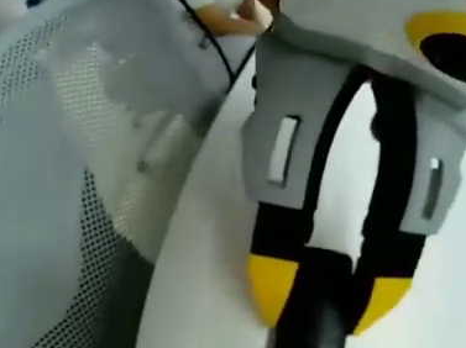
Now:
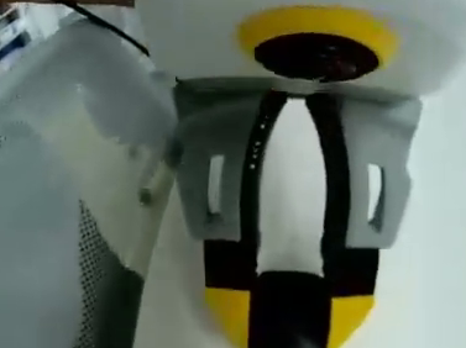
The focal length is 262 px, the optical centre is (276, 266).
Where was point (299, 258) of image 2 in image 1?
[326, 239]
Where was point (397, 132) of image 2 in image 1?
[459, 135]
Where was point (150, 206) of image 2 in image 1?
[151, 176]
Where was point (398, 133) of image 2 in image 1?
[460, 136]
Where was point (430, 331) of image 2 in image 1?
[441, 330]
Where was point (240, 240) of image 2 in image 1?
[301, 208]
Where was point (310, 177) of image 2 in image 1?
[344, 164]
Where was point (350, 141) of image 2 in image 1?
[421, 133]
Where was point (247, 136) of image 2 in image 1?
[330, 104]
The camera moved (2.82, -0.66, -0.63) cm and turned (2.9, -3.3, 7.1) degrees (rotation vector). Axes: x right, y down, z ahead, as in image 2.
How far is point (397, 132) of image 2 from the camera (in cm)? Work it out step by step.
Same point in image 1: (459, 135)
Lens distortion: too large to triangulate
Depth by eye ≈ 8.3 cm
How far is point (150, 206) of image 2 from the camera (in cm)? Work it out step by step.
Same point in image 1: (151, 176)
Lens distortion: too large to triangulate
Depth by eye ≈ 118.4 cm
